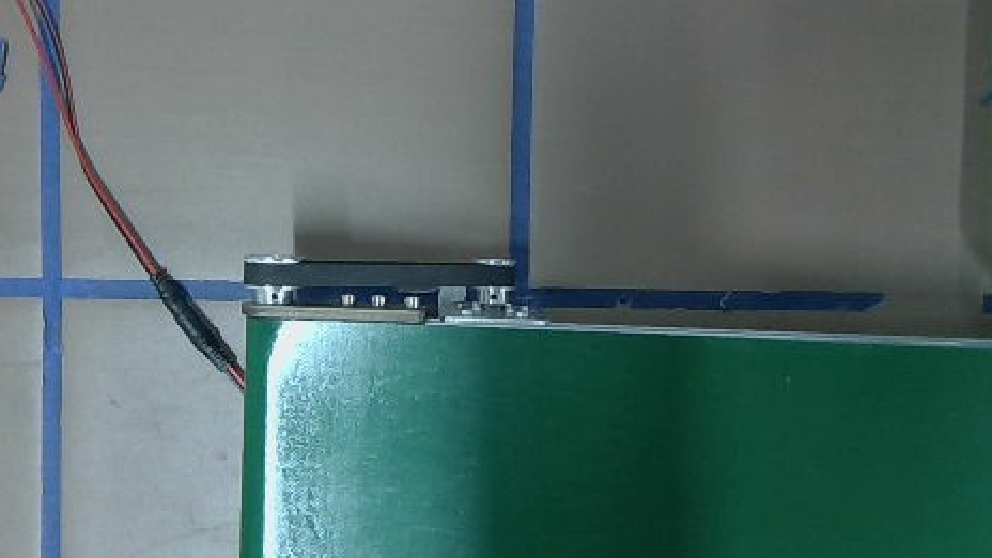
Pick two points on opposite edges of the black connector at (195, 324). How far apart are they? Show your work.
Real span ≈ 6.2 cm
Edge pixels: (155, 274), (231, 369)
Apparent span = sqrt((231 - 155)^2 + (369 - 274)^2) = 122 px
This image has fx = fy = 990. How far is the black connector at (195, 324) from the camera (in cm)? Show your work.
Distance = focal length * real span / apparent span = 990 * 6.2 / 122 = 50.3 cm
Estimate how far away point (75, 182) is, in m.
0.51
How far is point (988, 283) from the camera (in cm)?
50.7
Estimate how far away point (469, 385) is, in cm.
43.5
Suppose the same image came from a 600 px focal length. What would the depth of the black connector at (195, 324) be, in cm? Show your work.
Distance = focal length * real span / apparent span = 600 * 6.2 / 122 = 30.5 cm
